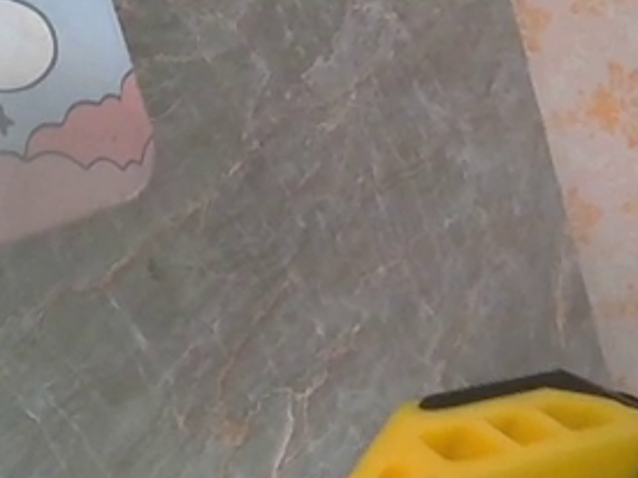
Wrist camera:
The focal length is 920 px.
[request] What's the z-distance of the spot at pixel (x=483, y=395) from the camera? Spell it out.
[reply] fifteen centimetres
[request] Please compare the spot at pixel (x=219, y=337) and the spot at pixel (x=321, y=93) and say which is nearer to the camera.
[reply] the spot at pixel (x=219, y=337)
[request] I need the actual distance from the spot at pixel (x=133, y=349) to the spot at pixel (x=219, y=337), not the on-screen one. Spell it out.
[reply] four centimetres
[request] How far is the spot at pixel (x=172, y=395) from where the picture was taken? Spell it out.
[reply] twenty-nine centimetres
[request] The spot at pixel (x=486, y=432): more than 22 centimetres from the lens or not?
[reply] no
